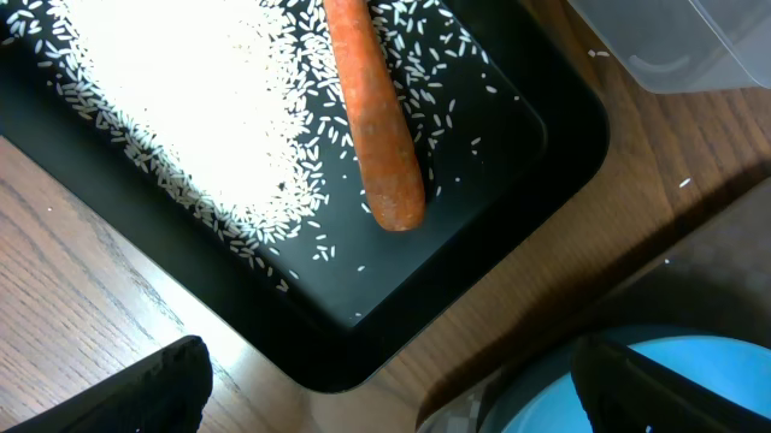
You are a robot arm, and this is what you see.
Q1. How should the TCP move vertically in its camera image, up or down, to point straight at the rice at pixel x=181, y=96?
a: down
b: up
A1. b

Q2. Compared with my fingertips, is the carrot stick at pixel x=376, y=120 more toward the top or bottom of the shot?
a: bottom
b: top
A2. b

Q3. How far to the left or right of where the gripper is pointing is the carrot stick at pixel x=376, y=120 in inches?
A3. 0.2 inches left

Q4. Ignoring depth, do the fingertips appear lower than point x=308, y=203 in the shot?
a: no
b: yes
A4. b

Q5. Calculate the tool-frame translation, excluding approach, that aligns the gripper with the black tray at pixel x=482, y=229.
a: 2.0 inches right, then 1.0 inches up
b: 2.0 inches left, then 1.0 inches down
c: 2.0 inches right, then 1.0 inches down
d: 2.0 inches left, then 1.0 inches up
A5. c

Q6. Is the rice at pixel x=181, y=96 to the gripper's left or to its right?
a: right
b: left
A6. b

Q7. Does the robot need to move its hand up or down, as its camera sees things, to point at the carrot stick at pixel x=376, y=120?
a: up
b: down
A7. a

